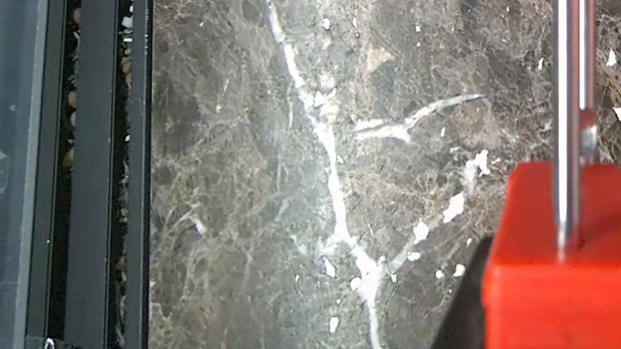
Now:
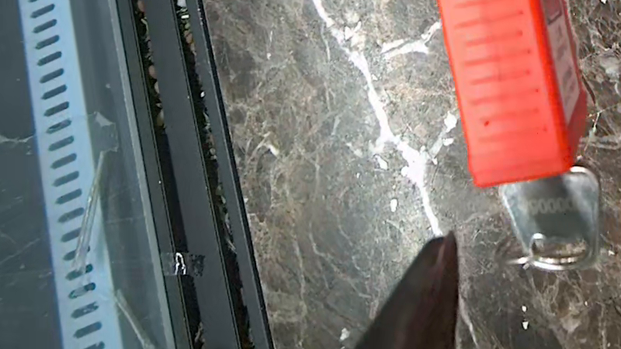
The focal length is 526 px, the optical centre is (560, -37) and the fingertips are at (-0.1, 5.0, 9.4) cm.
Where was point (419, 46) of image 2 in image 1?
[400, 131]
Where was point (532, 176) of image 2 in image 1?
out of view
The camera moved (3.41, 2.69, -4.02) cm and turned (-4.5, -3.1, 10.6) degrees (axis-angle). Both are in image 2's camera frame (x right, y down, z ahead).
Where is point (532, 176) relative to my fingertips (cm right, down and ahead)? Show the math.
Same point in image 1: out of view, so can't triangulate
Estimated depth ≈ 10.1 cm
Right of the camera ≈ -0.5 cm
Down from the camera ≈ 3.8 cm
From the fingertips = (right, down, depth) − fingertips = (-0.5, 3.8, 10.1) − (-0.1, 5.0, 9.4) = (-0.4, -1.2, 0.7) cm
Would the fingertips close on that exact spot? maybe
